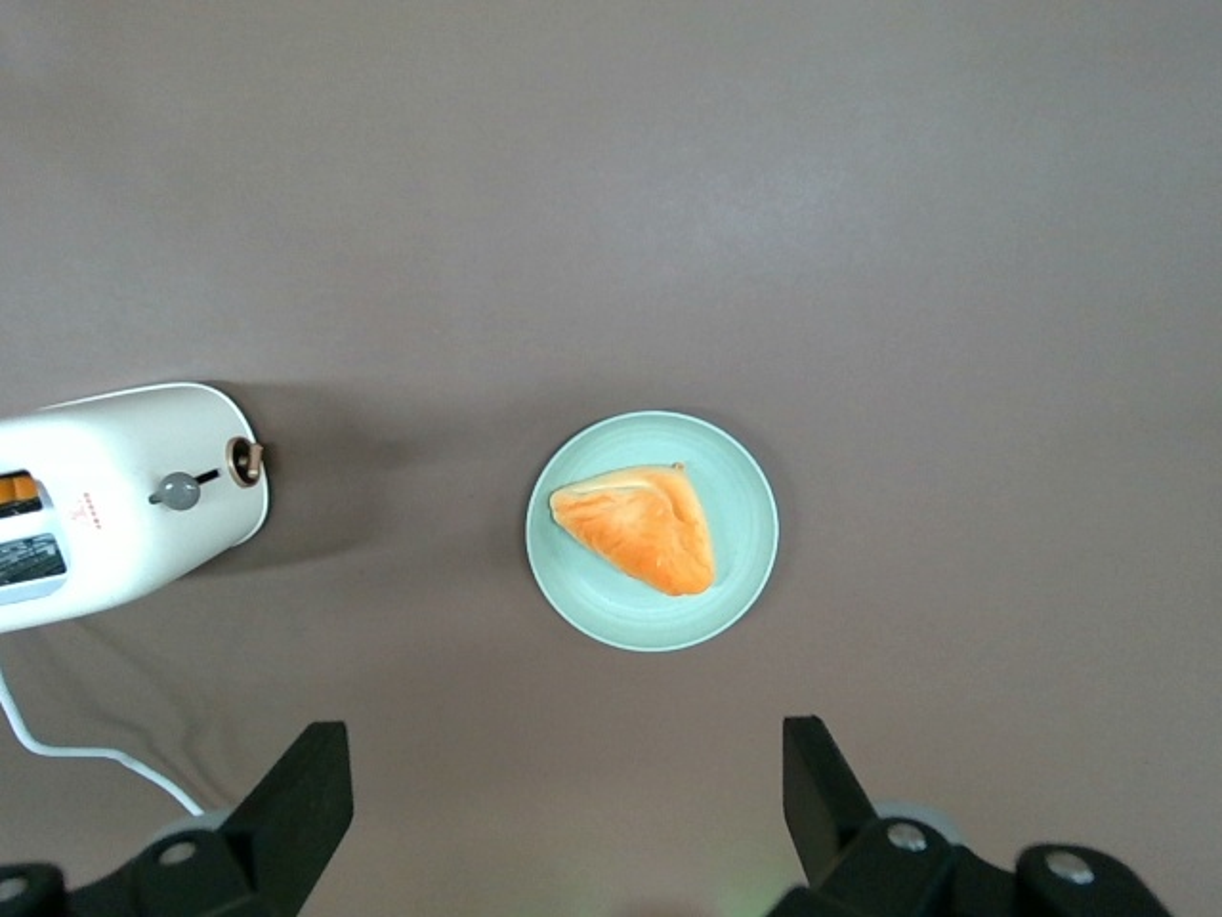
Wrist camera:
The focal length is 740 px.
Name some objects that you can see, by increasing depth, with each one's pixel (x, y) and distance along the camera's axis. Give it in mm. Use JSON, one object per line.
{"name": "white toaster", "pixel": [105, 501], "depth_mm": 438}
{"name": "bread slice", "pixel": [650, 522], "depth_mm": 559}
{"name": "teal plate", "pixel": [604, 604], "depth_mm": 607}

